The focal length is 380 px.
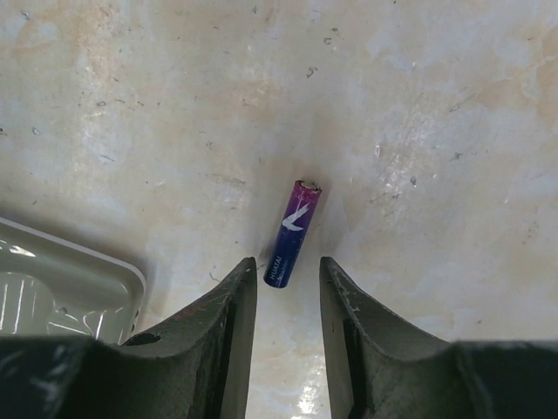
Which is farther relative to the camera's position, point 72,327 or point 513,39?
point 72,327

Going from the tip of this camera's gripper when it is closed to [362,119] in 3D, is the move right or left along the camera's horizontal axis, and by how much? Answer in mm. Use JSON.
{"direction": "right", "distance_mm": 26}

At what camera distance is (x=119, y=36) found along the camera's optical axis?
5.14 inches

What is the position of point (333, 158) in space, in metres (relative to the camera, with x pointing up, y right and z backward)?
(0.019, 0.020, -0.139)

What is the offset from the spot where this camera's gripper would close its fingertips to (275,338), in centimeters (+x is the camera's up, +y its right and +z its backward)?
(-3.6, -0.5, -2.1)

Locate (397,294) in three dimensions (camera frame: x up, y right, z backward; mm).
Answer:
(-36, 50, -157)

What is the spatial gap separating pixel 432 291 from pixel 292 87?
10.0 centimetres

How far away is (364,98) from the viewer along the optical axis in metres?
0.130

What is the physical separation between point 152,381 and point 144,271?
0.124 metres

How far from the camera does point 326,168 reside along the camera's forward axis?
140 mm

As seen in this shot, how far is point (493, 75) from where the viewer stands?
0.407 ft

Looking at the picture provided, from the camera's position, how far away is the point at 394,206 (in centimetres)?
14.3

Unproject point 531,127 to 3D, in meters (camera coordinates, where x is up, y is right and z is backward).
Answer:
(0.029, 0.090, -0.129)

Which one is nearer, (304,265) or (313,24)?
(313,24)

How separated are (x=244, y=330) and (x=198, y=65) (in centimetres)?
8.9

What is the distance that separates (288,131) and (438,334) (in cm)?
11.0

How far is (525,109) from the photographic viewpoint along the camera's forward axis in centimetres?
12.7

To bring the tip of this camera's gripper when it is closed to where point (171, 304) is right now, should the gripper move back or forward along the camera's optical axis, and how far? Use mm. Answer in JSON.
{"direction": "forward", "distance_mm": 19}

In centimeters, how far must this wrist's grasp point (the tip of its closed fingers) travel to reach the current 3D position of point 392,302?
4.9

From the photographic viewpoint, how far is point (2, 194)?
0.510ft

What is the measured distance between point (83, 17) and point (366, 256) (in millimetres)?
133

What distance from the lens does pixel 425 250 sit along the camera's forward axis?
149 mm

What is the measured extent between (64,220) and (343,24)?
5.16 inches

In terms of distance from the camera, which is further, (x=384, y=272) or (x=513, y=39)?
(x=384, y=272)

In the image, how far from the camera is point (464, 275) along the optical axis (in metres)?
0.151
